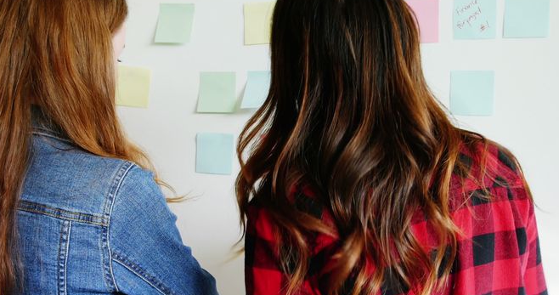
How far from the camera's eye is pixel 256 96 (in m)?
1.22

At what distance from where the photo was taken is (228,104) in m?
1.25

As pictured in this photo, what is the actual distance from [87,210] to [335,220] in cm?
33

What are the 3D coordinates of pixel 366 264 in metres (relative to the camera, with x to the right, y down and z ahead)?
(0.10, 0.14, 0.61)

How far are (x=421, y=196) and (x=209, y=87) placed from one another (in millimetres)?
765

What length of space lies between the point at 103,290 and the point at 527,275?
2.05ft

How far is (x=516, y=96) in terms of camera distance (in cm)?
104

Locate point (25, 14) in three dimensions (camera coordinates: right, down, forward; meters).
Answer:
(-0.35, -0.18, 0.74)

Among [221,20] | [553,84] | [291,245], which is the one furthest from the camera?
[221,20]

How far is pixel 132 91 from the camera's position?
1337 millimetres

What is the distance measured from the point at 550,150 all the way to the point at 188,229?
84 cm

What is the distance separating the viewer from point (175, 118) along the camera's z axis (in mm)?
1304

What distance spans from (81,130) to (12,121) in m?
0.09

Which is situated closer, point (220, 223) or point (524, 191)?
point (524, 191)

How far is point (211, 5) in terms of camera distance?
1272mm

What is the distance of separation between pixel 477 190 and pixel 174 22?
35.6 inches

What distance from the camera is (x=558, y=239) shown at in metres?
1.03

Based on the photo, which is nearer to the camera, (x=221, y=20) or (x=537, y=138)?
(x=537, y=138)

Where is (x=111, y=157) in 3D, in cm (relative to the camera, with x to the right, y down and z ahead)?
(-24, 1, 75)

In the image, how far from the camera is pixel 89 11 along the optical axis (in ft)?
2.57

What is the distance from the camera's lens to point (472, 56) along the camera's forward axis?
3.51 ft

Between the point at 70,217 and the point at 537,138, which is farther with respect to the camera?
the point at 537,138

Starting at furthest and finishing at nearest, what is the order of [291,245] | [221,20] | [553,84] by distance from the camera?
[221,20] > [553,84] > [291,245]
